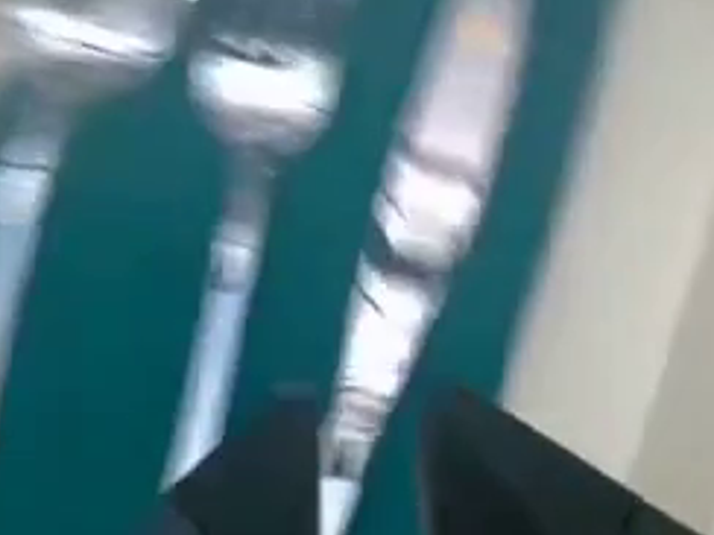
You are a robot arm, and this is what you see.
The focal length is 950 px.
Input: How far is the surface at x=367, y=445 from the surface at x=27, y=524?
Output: 0.062 meters
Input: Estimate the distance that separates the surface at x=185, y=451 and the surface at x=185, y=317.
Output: 0.024 meters
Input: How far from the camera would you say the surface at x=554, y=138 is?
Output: 0.184 meters
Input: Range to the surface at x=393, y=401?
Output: 0.174 meters
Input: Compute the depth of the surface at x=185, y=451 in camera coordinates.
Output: 0.166 meters
